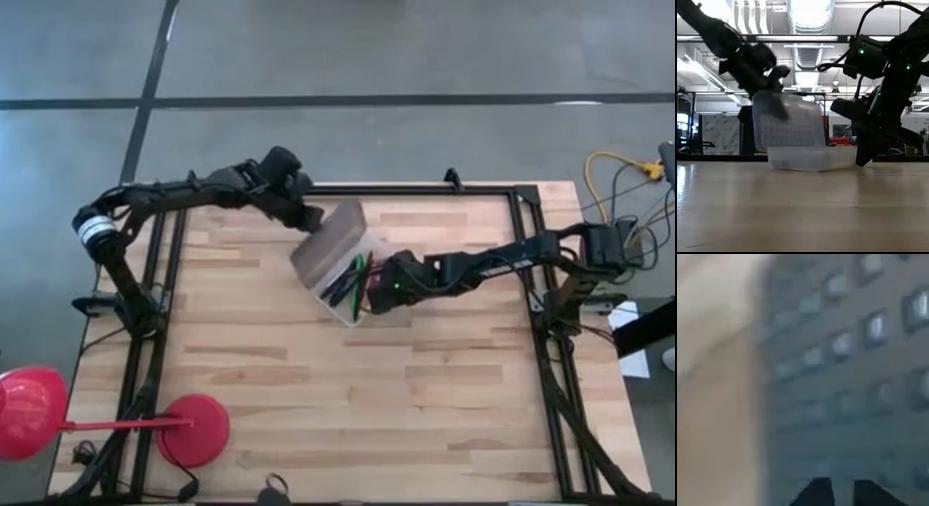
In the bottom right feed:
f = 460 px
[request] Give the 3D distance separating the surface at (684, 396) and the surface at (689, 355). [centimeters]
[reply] 1.8 centimeters
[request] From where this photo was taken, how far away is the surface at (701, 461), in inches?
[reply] 7.7 inches
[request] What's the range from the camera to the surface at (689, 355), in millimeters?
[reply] 199 millimeters
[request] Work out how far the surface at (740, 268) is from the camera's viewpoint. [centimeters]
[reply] 22.2 centimeters
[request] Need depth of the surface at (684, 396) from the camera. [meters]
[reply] 0.195 meters
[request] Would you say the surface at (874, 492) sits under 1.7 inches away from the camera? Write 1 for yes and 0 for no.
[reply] 0
